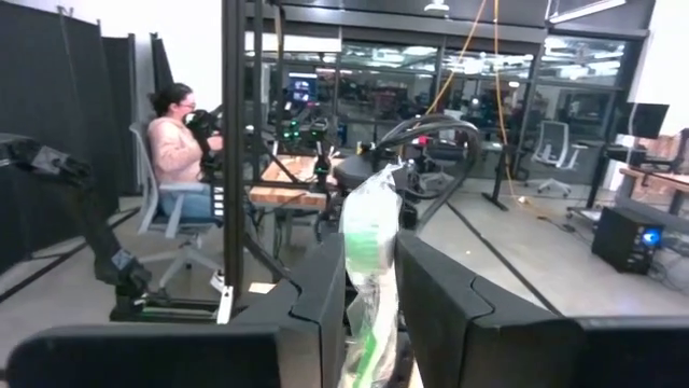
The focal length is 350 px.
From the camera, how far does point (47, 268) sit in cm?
241.0

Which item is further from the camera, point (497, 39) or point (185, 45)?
point (497, 39)

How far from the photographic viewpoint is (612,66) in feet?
14.727

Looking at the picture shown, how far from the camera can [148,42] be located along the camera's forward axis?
3.617 metres

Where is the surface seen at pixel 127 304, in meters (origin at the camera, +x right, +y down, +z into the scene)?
(-0.484, 0.256, 0.785)

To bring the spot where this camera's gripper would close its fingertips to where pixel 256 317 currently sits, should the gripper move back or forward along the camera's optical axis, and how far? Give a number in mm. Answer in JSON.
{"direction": "back", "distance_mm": 49}

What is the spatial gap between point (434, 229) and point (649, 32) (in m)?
3.564

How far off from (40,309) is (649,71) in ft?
19.928

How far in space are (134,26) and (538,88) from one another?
192.22 inches

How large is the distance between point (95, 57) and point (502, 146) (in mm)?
4484

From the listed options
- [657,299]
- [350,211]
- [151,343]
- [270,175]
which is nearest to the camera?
[151,343]

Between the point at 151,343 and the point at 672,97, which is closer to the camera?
the point at 151,343

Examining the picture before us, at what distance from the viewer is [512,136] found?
15.725ft

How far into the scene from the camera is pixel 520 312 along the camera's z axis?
0.203ft

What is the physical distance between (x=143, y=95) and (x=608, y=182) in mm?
5414

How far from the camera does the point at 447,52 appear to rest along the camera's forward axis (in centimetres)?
468.4

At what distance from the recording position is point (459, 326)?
0.066 metres

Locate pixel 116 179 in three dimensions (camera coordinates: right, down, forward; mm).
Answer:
(-2166, -108, 3349)

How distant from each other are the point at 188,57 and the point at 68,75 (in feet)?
4.015

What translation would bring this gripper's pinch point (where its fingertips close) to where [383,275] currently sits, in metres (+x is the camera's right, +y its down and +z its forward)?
(0.003, 0.009, 0.007)

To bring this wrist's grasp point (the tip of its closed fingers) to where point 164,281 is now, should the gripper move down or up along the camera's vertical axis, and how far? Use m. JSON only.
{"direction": "down", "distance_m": 0.560}

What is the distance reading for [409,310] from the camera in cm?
9.8

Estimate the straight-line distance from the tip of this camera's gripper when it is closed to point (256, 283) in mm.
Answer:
942

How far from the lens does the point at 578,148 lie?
4.574m

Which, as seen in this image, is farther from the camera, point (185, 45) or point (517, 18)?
point (517, 18)

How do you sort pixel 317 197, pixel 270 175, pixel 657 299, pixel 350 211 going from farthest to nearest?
pixel 657 299 → pixel 270 175 → pixel 317 197 → pixel 350 211

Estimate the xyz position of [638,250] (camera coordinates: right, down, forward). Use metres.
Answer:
(2.491, 0.502, 2.919)
